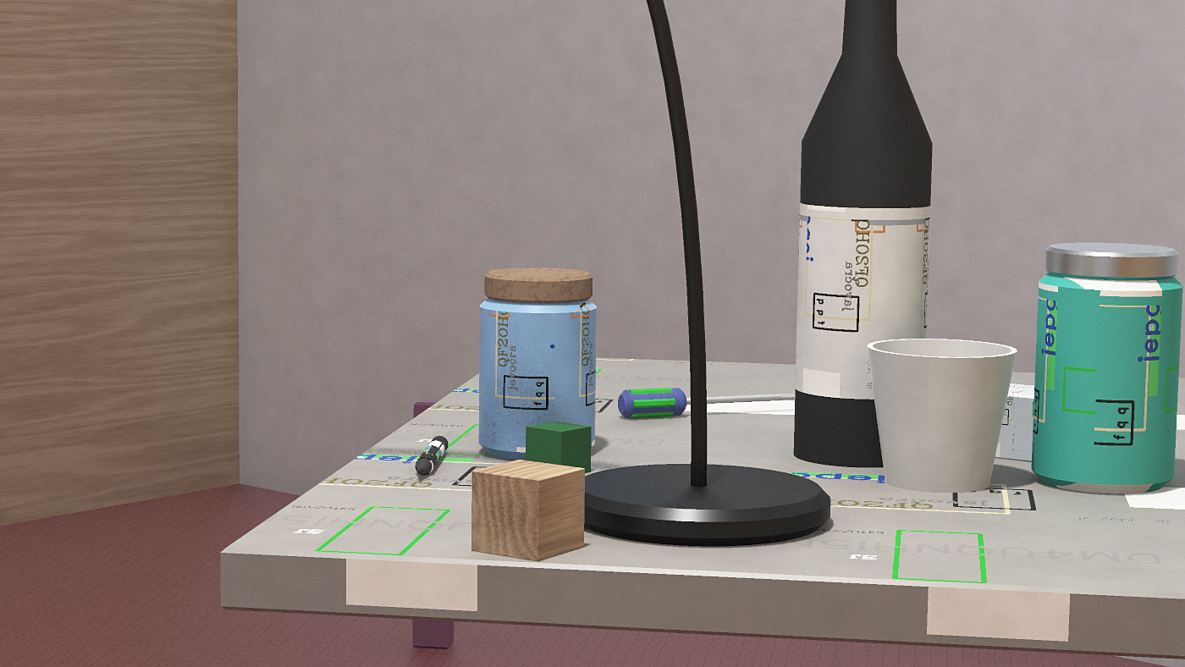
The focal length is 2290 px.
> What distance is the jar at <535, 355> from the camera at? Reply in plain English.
About 1.32 m.
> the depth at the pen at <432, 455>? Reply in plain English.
The pen at <432, 455> sits about 1.29 m away.
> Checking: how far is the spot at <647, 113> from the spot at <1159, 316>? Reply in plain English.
They're about 3.02 m apart.
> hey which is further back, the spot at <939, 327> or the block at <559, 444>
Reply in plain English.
Looks like the spot at <939, 327>.
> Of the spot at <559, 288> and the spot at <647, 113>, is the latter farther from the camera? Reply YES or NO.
YES
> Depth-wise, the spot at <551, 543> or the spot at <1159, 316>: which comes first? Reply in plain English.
The spot at <551, 543> is the nearer one.
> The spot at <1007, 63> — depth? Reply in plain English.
Somewhere near 3.74 m.
